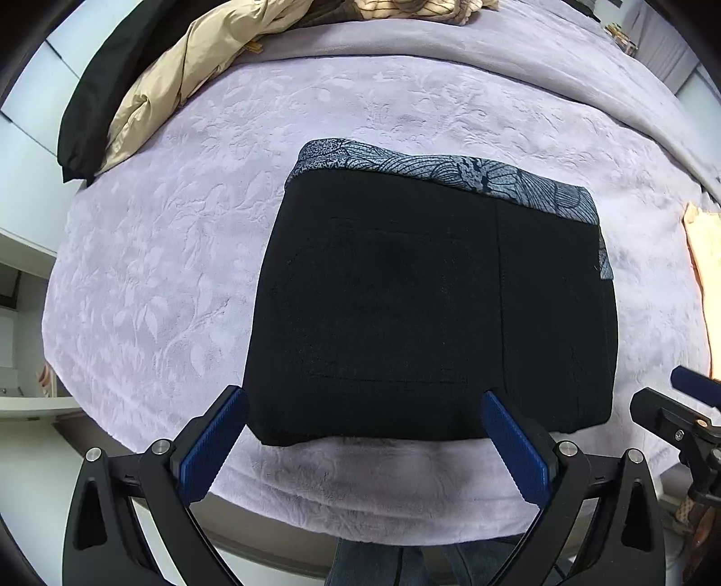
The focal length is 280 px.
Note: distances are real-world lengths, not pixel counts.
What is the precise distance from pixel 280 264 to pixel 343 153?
0.283 ft

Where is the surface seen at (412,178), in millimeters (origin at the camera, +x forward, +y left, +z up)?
(165, -32, 83)

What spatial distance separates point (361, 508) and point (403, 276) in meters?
0.173

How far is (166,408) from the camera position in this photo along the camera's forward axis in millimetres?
199

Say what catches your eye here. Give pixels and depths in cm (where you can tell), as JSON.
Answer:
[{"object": "beige jacket", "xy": [180, 85]}, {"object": "black pants", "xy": [428, 307], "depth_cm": 15.7}]

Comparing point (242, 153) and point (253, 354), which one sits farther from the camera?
point (242, 153)

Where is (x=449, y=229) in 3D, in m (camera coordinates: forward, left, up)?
(0.165, -0.054, 0.049)

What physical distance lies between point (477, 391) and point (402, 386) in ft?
0.148

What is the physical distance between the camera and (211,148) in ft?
0.828

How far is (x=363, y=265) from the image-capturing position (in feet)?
0.527

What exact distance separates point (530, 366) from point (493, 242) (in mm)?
82

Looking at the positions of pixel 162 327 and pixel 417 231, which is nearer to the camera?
pixel 417 231

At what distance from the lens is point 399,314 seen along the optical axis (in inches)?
6.14

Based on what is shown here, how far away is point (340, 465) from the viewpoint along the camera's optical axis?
0.180 meters

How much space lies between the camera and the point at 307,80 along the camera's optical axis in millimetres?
260

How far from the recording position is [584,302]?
0.153 m

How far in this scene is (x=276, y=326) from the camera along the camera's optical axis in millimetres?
156

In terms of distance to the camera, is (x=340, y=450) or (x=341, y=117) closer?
(x=340, y=450)
